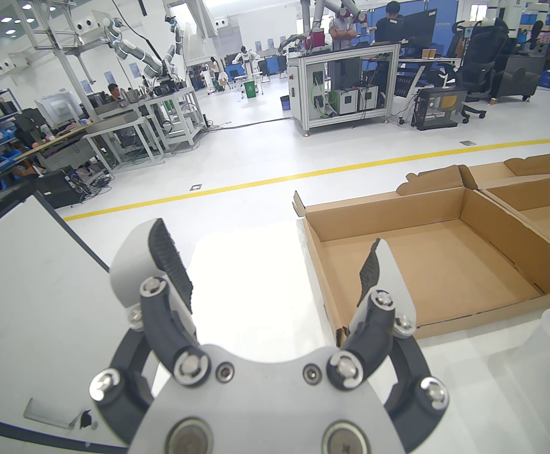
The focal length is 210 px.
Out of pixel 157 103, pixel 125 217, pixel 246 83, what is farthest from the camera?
pixel 246 83

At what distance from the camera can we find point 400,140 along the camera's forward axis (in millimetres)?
2307

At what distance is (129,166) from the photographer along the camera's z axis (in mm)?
3238

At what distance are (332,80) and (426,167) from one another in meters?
1.94

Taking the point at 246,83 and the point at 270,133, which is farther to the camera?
the point at 246,83

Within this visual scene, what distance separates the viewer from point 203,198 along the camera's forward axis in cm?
206.7

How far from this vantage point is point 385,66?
2599 mm

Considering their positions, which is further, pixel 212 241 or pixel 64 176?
pixel 64 176

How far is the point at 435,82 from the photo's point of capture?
8.511ft

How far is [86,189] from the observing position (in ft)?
8.58

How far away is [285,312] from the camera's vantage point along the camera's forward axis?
319 mm

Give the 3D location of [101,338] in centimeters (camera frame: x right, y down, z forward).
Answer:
(-37.5, 24.2, 43.8)

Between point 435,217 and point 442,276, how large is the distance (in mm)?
143

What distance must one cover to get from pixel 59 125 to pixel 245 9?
5393 millimetres

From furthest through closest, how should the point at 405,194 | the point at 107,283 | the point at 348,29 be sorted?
the point at 348,29
the point at 405,194
the point at 107,283

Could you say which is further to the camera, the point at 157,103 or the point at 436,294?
the point at 157,103

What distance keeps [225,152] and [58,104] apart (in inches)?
99.50

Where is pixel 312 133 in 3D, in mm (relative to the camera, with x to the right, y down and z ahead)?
(629, -1366, 2893)

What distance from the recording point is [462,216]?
1.261 feet

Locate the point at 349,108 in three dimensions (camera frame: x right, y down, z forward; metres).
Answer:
(1.085, -1.619, 2.688)

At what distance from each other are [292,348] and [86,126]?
161.19 inches

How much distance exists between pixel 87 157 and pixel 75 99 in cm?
98.3

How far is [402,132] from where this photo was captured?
96.98 inches
